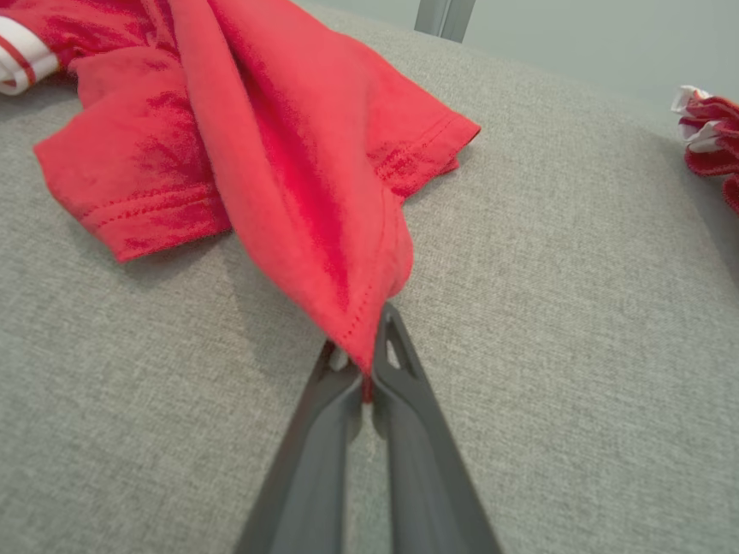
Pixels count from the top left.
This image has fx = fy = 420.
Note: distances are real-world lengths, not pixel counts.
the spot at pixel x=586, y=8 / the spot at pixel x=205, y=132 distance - 62 cm.
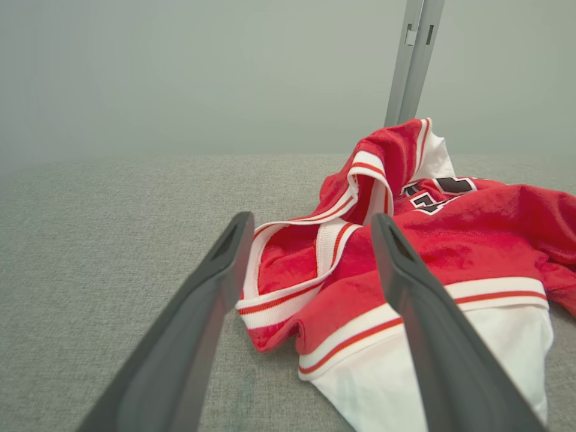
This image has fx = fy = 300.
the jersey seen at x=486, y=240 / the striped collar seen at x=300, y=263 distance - 13 cm.
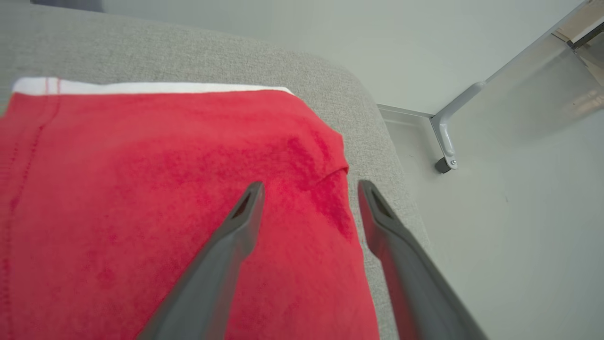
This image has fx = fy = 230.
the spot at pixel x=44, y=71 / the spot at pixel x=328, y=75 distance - 24 cm.
